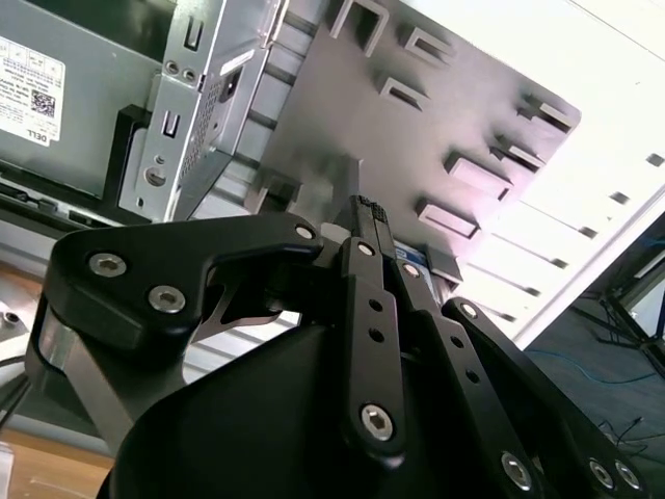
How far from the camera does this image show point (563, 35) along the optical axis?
0.984ft

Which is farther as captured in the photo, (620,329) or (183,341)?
(620,329)

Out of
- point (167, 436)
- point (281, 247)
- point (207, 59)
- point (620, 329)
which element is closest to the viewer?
point (167, 436)

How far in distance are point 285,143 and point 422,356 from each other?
11.03 inches

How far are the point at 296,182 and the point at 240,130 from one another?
6.3 centimetres

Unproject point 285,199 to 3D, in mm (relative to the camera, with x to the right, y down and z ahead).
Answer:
(-39, -41, 350)

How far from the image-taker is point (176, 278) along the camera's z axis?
8.0 centimetres

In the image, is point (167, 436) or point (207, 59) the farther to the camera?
point (207, 59)

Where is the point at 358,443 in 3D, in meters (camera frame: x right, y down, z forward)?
(0.004, 0.029, 0.060)

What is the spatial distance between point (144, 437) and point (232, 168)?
1.084ft

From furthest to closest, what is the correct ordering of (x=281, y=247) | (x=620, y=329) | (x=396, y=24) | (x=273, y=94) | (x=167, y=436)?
1. (x=620, y=329)
2. (x=273, y=94)
3. (x=396, y=24)
4. (x=281, y=247)
5. (x=167, y=436)

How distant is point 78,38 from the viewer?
170 mm

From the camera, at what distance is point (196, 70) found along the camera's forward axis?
160mm

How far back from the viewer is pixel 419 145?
340 millimetres

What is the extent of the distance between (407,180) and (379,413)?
307 mm

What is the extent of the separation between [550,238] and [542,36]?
18.0cm

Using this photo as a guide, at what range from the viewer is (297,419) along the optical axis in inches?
2.65

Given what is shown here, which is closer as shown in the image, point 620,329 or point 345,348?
point 345,348

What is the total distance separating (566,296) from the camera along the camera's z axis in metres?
0.426

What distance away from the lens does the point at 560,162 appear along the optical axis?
1.152 feet

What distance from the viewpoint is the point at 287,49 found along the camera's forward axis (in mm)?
313

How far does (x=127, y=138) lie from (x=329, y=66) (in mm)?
183

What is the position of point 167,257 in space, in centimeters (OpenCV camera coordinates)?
(-3.4, 0.2, 8.4)
